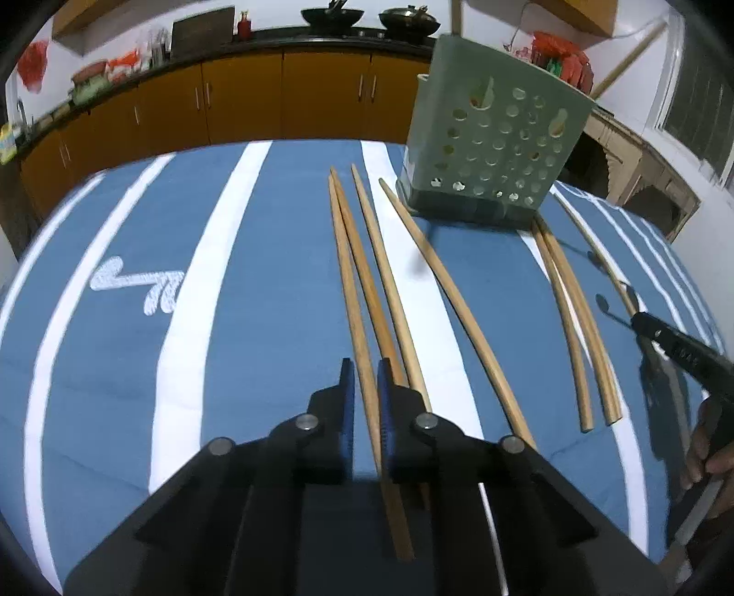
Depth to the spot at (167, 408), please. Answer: 104 millimeters
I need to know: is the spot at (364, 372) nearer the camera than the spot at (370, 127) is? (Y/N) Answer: Y
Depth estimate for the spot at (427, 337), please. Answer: 148 millimeters
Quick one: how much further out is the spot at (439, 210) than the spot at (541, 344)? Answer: 62 millimeters
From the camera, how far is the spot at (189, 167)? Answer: 240 millimeters
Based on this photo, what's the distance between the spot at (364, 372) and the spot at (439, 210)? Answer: 149 millimeters
